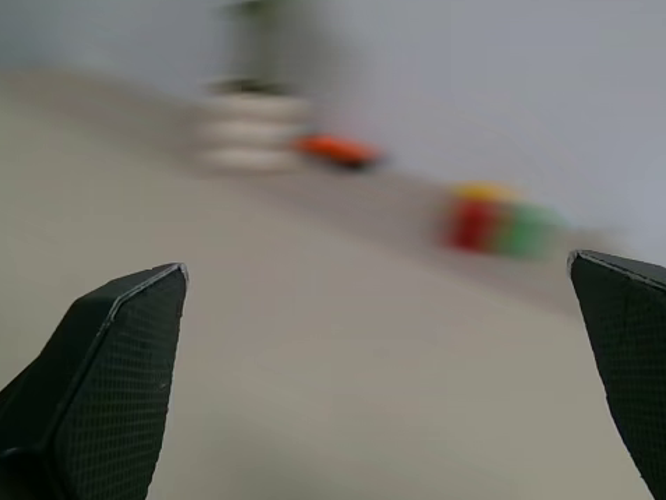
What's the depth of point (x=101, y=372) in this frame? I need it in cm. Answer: 7 centimetres
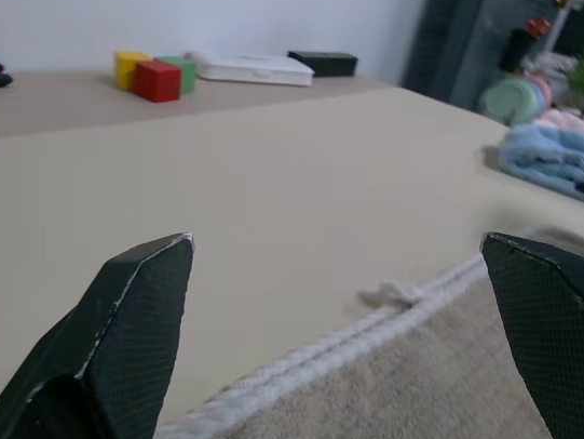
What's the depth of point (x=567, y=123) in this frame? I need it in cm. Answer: 64 centimetres
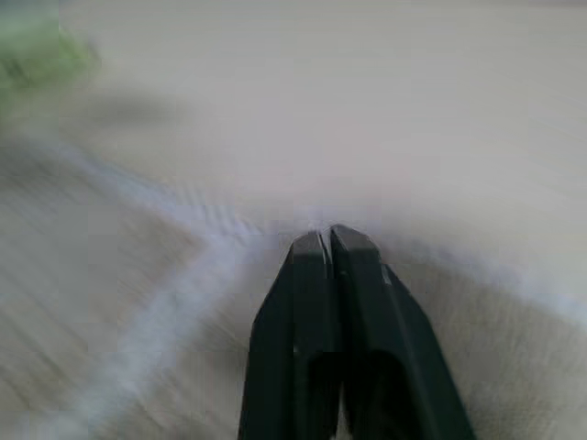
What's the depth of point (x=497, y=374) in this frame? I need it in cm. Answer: 8 centimetres
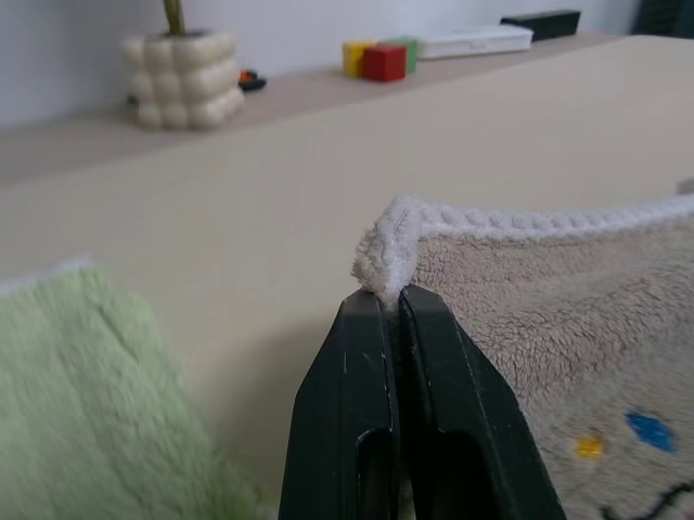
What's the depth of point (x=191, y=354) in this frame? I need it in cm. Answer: 17 centimetres
